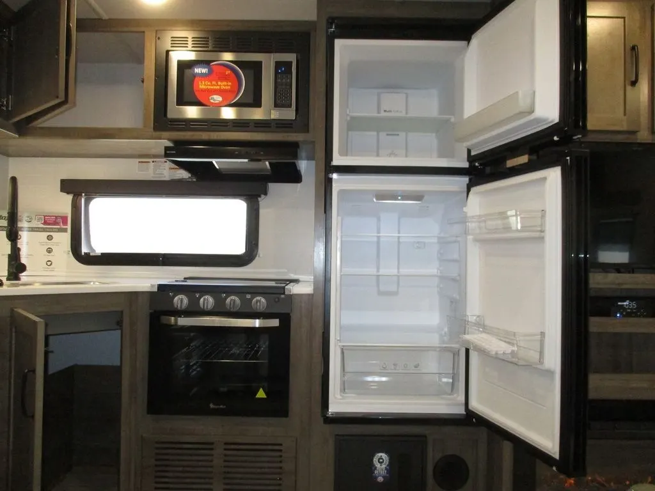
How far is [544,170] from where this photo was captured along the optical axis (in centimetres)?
132

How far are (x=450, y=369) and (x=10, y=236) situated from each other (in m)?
2.57

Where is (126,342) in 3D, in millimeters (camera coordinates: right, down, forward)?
(-955, 463, 1921)

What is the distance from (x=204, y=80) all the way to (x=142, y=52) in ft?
2.27

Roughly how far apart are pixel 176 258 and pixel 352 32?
1.64m

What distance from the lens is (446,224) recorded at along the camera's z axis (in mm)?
2135

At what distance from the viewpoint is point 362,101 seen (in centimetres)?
232

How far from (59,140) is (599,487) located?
3.07 metres

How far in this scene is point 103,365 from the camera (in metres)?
2.36

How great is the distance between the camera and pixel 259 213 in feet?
8.26

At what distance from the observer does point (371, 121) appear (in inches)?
85.2

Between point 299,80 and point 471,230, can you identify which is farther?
point 299,80

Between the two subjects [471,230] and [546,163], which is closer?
[546,163]

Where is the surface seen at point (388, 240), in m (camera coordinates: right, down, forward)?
(0.36, -0.03, 2.36)

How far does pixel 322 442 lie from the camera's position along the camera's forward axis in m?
1.83

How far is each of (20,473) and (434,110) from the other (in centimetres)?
258

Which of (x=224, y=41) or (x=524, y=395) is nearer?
(x=524, y=395)

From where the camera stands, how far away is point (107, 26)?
2027 mm

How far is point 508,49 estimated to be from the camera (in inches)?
59.1

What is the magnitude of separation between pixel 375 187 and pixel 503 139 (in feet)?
1.82

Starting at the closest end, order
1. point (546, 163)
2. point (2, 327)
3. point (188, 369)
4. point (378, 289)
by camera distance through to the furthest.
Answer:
point (546, 163)
point (2, 327)
point (188, 369)
point (378, 289)

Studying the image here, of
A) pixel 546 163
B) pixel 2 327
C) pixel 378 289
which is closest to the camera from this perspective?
pixel 546 163

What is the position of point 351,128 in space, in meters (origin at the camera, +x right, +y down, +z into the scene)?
(0.14, -0.66, 2.29)
